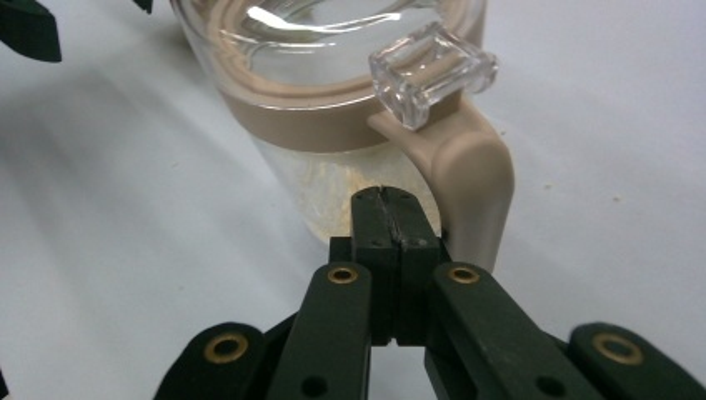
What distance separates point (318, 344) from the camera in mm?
53

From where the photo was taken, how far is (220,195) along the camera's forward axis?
196mm

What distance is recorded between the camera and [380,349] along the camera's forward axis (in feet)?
0.46

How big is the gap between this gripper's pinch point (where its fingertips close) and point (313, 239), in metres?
0.07

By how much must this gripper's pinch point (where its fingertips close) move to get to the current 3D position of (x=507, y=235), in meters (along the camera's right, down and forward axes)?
(0.057, 0.009, 0.042)

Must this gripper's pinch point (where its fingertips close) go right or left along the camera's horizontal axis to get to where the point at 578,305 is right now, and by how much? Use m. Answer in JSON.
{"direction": "right", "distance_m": 0.076}

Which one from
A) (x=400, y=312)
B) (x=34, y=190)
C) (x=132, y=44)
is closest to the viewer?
(x=400, y=312)

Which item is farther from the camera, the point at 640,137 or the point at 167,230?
the point at 167,230

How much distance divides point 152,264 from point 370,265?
15.0 cm

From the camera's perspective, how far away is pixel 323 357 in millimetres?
51

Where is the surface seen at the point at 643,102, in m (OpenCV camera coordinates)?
(0.141, -0.047, 0.174)

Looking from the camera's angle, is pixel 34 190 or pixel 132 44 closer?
pixel 34 190

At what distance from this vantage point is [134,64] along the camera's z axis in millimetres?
277

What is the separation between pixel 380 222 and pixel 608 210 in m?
0.12

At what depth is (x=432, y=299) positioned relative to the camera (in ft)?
0.23

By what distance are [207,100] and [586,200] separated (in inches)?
8.80

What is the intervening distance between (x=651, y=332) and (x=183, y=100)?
27.3 centimetres

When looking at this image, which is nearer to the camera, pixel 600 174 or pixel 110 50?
pixel 600 174

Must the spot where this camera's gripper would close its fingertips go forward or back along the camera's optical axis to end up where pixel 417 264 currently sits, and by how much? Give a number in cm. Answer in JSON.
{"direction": "back", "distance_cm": 3.7}

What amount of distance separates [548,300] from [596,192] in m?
0.06

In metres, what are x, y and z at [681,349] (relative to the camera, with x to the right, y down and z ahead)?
(0.111, 0.051, 0.122)

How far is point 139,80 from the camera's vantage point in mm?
265

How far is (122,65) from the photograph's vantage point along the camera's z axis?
279 mm

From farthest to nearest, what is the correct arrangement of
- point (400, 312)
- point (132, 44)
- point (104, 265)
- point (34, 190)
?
point (132, 44) > point (34, 190) > point (104, 265) > point (400, 312)

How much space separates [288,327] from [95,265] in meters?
0.18

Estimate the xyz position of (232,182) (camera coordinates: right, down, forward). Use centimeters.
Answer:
(-6.6, -0.9, 19.9)

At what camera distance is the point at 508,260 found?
14.9cm
